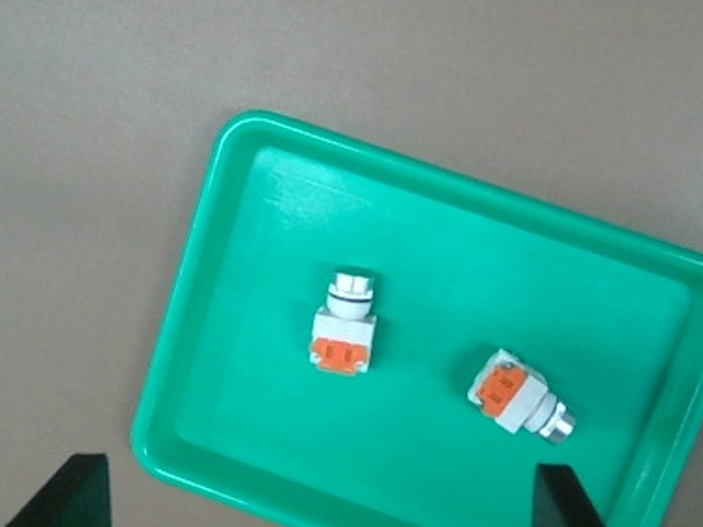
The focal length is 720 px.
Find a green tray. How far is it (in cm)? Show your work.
Location: (381, 464)
Opposite edges: (175, 288), (684, 457)
Size in the image = √((684 - 175)² + (457 - 288)²) = 536 px
Actual size ≈ 33.3 cm
Distance from the camera = focal length × actual size / size in the image = 720 × 33.3 / 536 = 44.7 cm
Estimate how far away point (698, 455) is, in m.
0.460
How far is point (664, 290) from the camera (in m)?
0.451
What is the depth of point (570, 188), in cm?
45.0
